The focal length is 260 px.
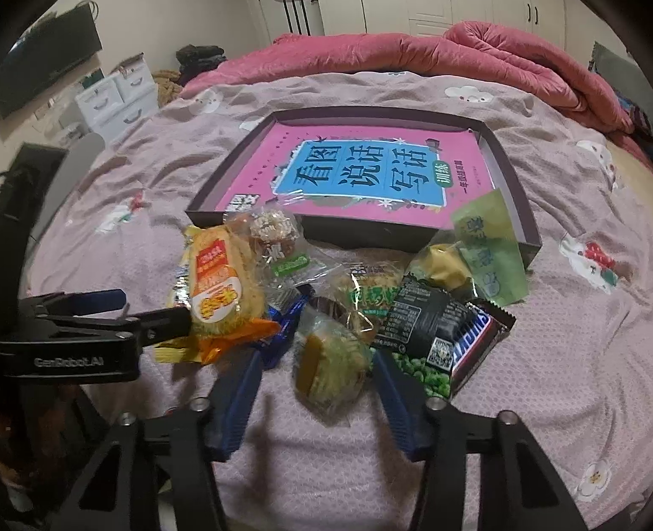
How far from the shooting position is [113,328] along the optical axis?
0.289 ft

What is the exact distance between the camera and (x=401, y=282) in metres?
0.151

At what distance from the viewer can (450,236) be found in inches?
6.03

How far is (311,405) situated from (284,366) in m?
0.030

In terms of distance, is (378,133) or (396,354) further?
(378,133)

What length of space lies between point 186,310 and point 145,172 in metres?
0.349

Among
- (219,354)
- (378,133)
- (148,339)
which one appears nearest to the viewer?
(148,339)

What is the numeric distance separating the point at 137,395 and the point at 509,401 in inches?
10.28

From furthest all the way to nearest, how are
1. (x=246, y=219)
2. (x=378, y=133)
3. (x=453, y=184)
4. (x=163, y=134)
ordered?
(x=163, y=134) → (x=378, y=133) → (x=453, y=184) → (x=246, y=219)

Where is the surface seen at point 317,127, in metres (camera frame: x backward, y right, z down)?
(-0.334, -0.011, -0.198)

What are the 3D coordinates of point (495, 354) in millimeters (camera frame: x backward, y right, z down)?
(-131, 106, 53)

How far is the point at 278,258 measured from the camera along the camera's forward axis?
0.465 feet

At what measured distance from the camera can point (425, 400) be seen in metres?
0.076

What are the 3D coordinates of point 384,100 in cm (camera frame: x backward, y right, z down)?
(-35.5, 9.5, -27.0)

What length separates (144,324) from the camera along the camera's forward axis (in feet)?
0.356

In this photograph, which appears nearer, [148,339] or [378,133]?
[148,339]

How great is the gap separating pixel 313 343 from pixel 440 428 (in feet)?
0.231

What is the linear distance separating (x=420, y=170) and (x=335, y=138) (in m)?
0.123

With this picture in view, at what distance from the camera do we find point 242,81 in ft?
1.806

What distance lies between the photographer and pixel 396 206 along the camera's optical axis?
0.717 ft

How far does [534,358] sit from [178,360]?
0.234 m

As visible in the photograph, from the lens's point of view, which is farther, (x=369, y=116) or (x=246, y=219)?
(x=369, y=116)

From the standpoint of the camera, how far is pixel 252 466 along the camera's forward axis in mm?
113
